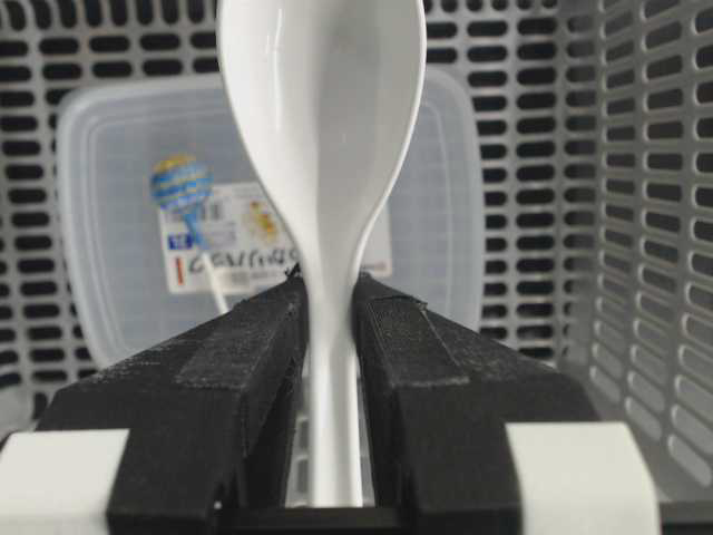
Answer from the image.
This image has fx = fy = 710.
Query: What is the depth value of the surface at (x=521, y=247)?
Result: 43.7 cm.
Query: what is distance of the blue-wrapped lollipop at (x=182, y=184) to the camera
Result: 32.8 cm.
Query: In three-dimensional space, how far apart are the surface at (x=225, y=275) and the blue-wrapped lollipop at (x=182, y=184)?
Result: 5.5 cm.
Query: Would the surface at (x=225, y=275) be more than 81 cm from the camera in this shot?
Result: Nope.
